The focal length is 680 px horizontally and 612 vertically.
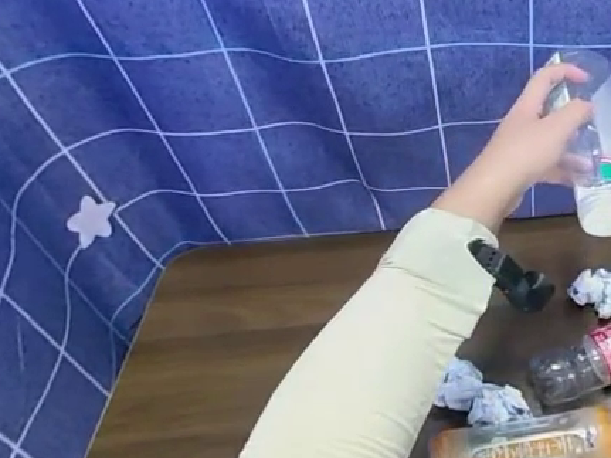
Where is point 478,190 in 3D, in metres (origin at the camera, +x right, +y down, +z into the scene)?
(0.115, -0.028, 0.459)

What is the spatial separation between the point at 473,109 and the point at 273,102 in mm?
216

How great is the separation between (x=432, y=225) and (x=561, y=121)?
0.137 meters

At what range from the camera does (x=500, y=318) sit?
2.387ft

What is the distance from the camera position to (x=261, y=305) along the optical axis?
947 millimetres

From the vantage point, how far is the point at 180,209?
96.4 cm

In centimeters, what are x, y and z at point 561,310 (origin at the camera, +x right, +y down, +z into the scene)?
(28.6, 10.9, 74.8)

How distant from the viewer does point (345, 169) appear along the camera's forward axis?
84.7 cm

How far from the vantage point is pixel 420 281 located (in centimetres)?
43.6

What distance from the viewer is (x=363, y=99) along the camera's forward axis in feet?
2.338

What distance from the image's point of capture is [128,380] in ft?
2.908

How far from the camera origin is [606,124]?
0.553 m

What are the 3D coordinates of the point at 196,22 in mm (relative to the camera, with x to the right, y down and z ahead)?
(-102, -221, 706)

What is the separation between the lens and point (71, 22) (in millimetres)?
744
